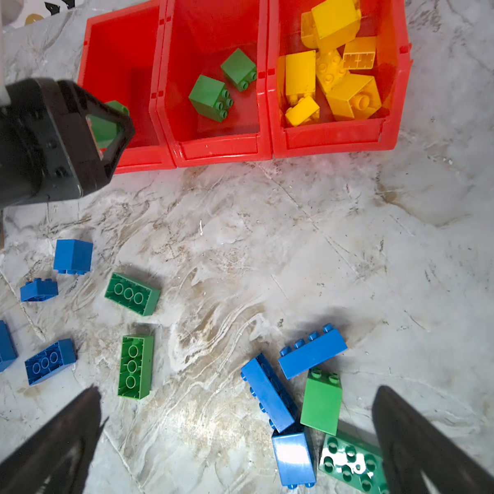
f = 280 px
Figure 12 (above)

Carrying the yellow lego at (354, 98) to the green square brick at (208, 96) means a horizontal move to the left in the frame.
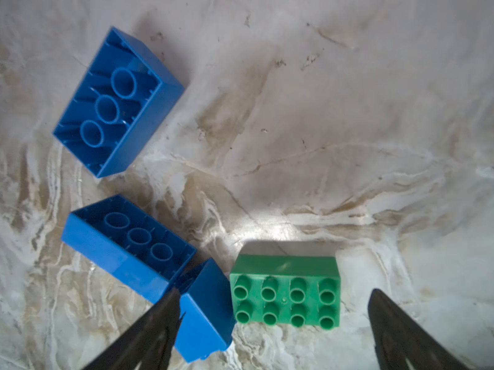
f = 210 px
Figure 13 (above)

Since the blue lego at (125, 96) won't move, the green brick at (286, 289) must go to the left in the image to meet it.
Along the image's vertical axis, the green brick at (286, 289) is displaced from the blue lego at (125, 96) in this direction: down.
